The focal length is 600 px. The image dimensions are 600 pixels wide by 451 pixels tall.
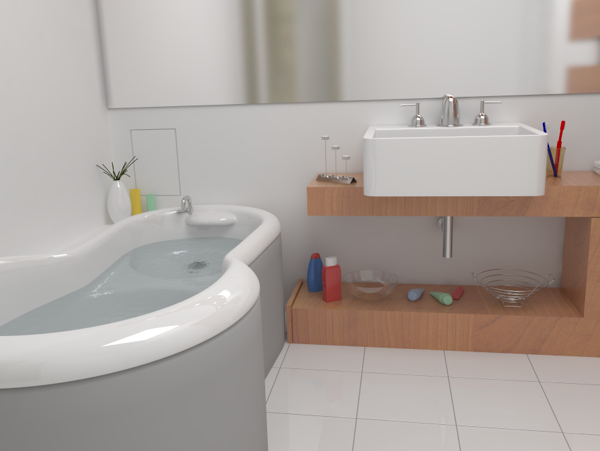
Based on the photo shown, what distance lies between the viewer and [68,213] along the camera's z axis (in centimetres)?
256

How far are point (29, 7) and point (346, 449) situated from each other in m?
1.99

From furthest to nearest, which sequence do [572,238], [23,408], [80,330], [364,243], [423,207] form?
1. [364,243]
2. [572,238]
3. [423,207]
4. [80,330]
5. [23,408]

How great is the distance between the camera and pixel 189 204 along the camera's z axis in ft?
9.25

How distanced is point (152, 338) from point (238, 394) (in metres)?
0.33

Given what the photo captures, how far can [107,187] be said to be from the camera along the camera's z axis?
290cm

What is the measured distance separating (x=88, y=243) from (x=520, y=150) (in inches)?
64.4

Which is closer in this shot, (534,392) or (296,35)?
(534,392)

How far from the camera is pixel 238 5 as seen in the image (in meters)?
2.68

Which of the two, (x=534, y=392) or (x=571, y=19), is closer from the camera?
(x=534, y=392)

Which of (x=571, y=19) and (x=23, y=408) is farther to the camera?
(x=571, y=19)

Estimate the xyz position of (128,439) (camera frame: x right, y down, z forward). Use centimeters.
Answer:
(-36, 45, 126)

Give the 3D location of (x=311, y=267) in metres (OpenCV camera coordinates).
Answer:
(0.05, 0.20, 2.78)

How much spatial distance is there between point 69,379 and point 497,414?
1.49 m

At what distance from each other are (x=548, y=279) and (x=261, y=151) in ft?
4.79

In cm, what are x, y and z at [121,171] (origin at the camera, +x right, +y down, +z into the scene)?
(-87, -26, 285)

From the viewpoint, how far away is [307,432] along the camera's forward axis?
2.00 m

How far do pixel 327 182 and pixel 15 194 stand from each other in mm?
1243

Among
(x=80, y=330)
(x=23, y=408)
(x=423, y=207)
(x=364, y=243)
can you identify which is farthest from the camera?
(x=364, y=243)

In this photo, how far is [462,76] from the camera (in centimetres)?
261

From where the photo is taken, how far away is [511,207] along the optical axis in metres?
2.37

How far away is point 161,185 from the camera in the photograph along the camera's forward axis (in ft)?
9.72

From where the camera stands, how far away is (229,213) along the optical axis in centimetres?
281
